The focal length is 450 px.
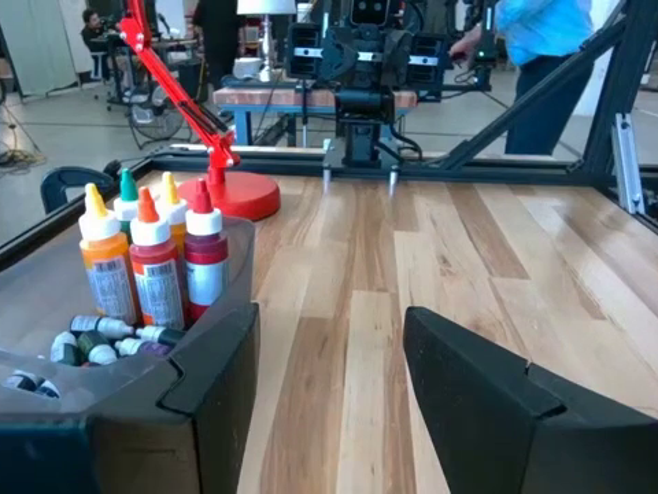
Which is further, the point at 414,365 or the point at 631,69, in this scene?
the point at 631,69

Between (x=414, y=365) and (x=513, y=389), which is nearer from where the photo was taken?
(x=513, y=389)

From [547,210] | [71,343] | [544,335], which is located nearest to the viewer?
[71,343]

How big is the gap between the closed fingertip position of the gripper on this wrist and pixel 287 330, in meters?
0.26

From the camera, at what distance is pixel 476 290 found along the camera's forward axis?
416 millimetres

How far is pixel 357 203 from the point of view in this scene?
62.3cm

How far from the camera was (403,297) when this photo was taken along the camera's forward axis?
0.41 meters

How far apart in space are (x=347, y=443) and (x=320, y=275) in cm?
20.2

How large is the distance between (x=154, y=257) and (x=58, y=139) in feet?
14.22

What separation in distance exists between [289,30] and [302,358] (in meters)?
0.40

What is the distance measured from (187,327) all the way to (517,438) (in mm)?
340

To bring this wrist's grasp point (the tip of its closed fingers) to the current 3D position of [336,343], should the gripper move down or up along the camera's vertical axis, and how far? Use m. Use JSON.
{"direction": "down", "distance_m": 0.055}

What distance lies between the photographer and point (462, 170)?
748 mm

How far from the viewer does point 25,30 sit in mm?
4244

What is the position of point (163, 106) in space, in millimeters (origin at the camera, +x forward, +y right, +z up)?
(4413, -1681, 1428)

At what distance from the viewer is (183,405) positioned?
0.06 meters

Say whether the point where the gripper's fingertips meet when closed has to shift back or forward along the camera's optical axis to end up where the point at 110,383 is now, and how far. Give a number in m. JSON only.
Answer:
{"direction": "forward", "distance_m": 0.117}

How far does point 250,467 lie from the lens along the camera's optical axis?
24.9 cm

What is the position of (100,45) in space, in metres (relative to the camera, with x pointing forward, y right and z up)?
(4.610, -2.454, 2.161)

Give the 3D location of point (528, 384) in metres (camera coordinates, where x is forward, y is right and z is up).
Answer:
(0.069, 0.030, -0.021)

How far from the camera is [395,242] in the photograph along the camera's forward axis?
51.1 cm

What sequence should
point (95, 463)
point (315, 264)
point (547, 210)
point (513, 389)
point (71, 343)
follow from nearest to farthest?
point (95, 463) → point (513, 389) → point (71, 343) → point (315, 264) → point (547, 210)

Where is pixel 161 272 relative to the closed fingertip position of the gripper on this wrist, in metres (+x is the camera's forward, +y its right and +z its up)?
(0.225, -0.133, 0.001)

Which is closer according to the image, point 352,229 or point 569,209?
point 352,229

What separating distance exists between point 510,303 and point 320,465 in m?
0.23

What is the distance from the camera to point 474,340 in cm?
8.6

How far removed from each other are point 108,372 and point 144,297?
5.08 inches
